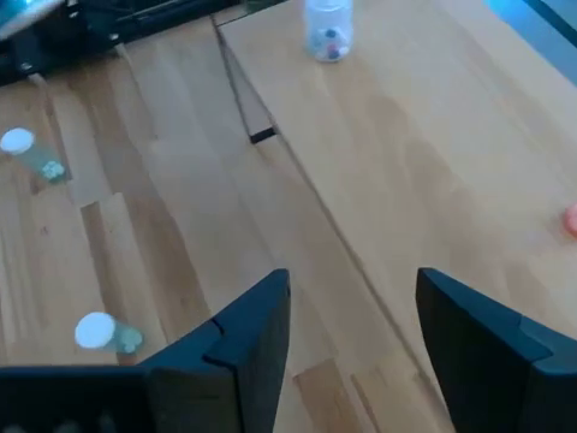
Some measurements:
In which horizontal direction must the white cap @ column 94, row 331 be translated to be centred in the frame?
right

Looking at the gripper camera image, is the white cap @ column 94, row 331 wider than 46 millimetres? Write 1 for yes and 0 for no.
0

Measured against the white-capped bottle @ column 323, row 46, does the white cap @ column 94, row 331 sit left or right in the frame?
left

